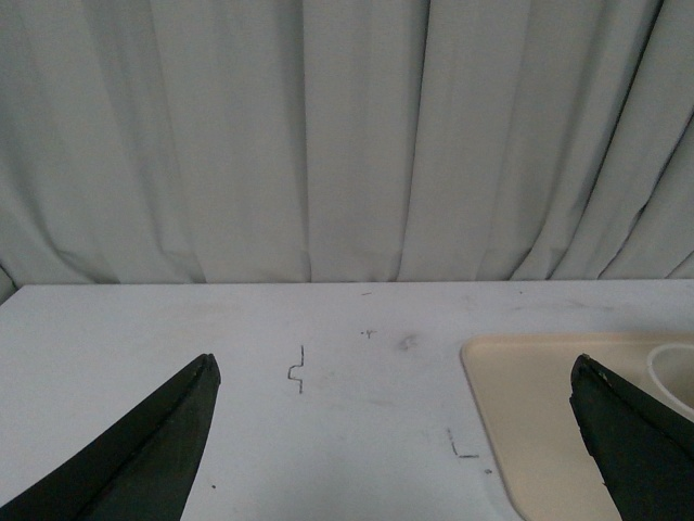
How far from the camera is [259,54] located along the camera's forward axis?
417 mm

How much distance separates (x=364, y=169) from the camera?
0.481m

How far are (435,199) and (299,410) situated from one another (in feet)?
0.917

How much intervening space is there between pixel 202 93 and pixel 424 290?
1.178ft

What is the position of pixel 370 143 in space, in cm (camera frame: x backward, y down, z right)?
(-46.4, -13.2, 2.5)

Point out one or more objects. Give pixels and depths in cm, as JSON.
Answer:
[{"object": "white table", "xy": [324, 435], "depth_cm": 38.4}]

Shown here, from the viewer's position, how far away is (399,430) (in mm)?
390

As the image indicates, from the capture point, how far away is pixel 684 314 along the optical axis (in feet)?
1.782

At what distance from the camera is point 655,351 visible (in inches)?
13.64

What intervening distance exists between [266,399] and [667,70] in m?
0.511

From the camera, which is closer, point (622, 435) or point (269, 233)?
point (622, 435)

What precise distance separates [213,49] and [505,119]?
11.98 inches

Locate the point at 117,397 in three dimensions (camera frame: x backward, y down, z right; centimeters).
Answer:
(-42.2, 12.8, -22.5)

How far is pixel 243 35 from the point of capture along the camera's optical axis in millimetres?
406

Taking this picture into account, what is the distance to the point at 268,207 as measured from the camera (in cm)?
51.1

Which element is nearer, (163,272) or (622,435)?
(622,435)

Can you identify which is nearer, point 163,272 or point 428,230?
point 428,230

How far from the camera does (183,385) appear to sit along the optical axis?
8.5 cm
